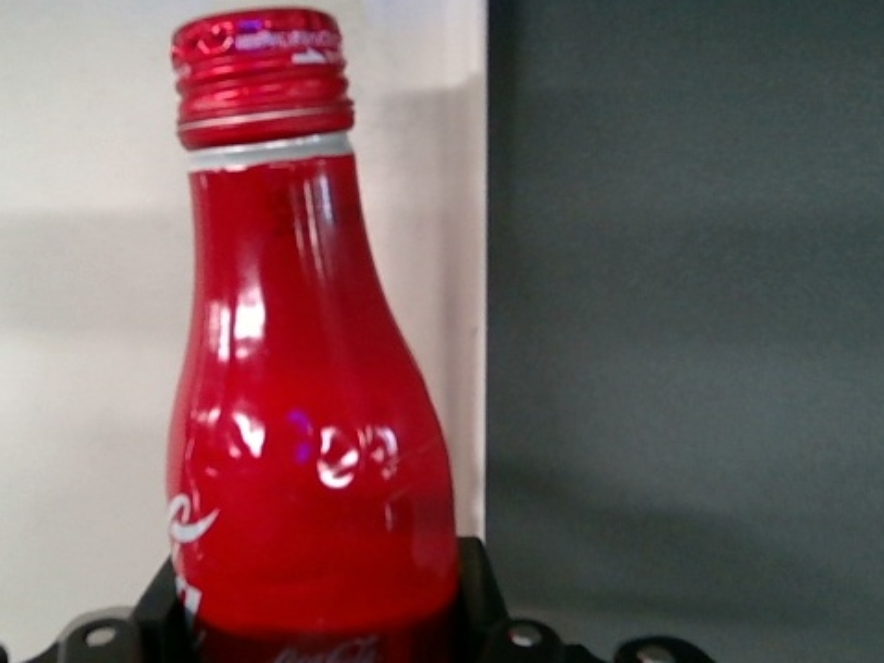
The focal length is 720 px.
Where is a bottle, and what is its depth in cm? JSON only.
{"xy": [308, 467], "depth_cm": 11.3}
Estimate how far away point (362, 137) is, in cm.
17.6
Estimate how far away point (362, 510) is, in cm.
11.4
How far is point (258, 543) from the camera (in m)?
0.114
